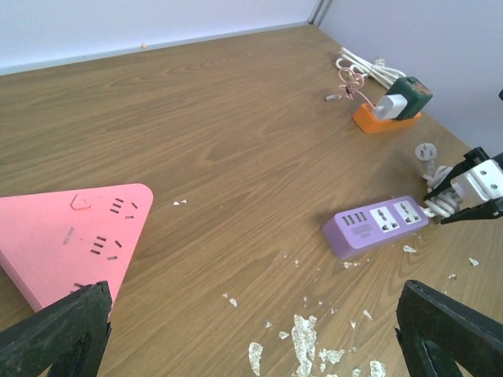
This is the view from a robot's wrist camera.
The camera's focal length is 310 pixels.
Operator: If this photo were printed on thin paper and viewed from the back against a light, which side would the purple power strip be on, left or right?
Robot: left
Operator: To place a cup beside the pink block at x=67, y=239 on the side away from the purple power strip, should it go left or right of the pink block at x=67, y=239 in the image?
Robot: left
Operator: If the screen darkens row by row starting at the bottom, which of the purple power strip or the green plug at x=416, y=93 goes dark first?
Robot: the purple power strip
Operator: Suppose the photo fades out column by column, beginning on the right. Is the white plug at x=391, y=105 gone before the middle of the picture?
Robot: yes
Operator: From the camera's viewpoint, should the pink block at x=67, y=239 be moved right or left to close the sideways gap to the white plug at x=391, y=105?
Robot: right
